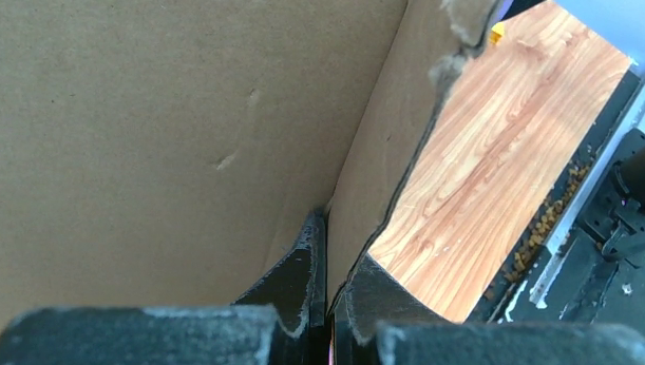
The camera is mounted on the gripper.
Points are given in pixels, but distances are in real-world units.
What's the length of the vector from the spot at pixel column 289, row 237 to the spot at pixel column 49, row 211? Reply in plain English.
The distance of the spot at pixel column 289, row 237 from the spot at pixel column 49, row 211 is about 2.7 inches.
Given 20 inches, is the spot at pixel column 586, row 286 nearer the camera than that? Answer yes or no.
Yes
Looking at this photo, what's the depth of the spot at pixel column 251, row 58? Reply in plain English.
The spot at pixel column 251, row 58 sits 4.3 inches from the camera.
